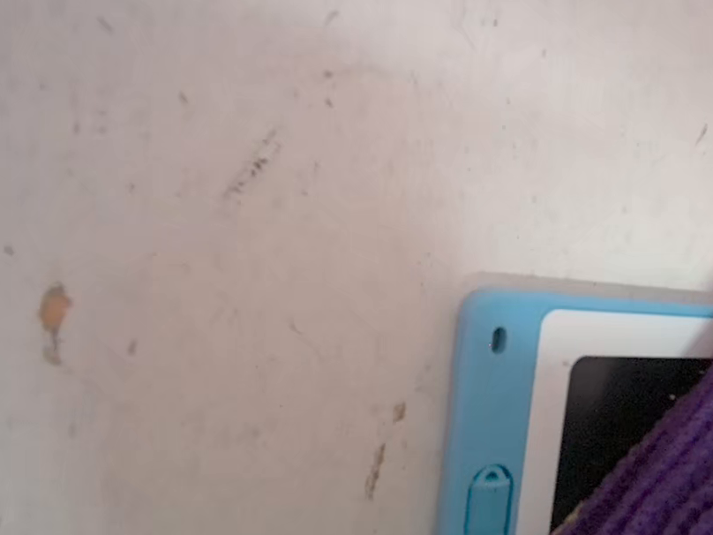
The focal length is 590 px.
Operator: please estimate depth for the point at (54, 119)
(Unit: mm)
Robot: Approximately 92 millimetres.
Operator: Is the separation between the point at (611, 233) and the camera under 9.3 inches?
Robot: Yes.
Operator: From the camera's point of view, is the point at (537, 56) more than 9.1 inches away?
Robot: No.
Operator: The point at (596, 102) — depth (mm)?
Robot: Approximately 113 millimetres.
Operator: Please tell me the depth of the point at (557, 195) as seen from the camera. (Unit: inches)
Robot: Approximately 4 inches.
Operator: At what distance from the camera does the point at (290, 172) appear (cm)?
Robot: Approximately 10 centimetres.
